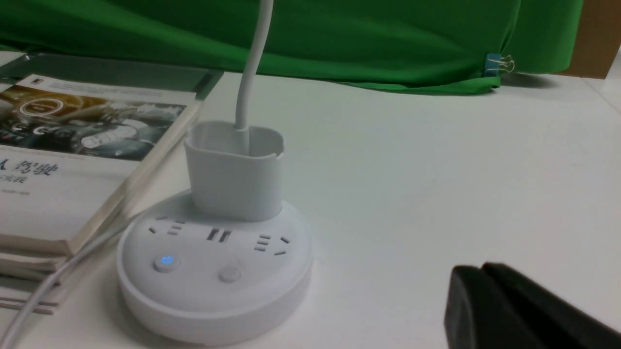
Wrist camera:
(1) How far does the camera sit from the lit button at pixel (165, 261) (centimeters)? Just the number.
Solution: 28
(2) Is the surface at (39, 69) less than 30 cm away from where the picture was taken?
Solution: No
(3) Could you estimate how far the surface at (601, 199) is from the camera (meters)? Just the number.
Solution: 0.43
